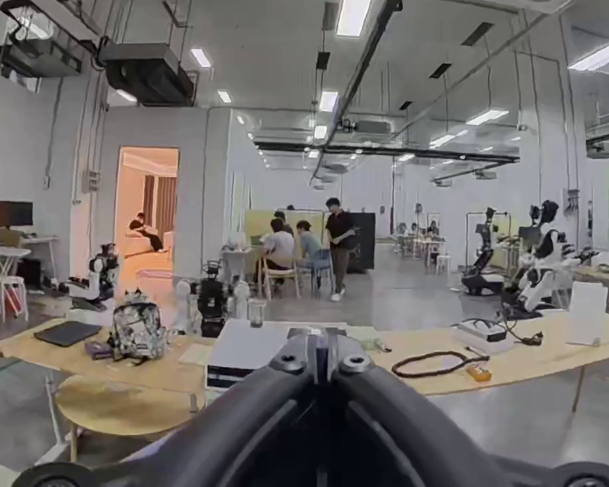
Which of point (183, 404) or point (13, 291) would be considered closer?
point (183, 404)

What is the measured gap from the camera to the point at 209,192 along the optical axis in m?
6.058

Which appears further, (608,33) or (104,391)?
(608,33)

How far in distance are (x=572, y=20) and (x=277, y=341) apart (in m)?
7.463

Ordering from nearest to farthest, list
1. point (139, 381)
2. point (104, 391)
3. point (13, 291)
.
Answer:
1. point (139, 381)
2. point (104, 391)
3. point (13, 291)

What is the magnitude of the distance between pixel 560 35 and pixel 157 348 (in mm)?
7540

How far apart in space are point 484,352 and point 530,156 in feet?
17.675

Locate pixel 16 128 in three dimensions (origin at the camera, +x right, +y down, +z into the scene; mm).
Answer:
(-4392, -1519, 4464)

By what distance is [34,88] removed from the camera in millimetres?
4866

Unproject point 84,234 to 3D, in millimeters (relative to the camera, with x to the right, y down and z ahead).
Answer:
(-3607, -22, 5579)

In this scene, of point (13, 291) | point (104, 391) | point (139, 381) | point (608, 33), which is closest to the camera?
point (139, 381)

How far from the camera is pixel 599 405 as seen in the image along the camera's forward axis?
6.927 ft

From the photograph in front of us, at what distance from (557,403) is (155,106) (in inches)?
265.62

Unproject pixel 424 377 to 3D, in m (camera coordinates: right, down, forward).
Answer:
(0.478, 0.560, 1.448)

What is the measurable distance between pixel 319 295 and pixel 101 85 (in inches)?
201.87

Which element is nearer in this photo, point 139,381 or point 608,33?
point 139,381

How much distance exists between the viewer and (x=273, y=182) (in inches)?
308.07

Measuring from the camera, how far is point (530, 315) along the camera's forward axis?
351.6 cm

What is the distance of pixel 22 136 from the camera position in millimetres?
4642

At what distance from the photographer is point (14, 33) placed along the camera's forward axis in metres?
3.774

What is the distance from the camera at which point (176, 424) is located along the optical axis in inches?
60.41

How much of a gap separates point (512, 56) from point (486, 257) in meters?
3.745

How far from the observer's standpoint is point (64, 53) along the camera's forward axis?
4339 millimetres
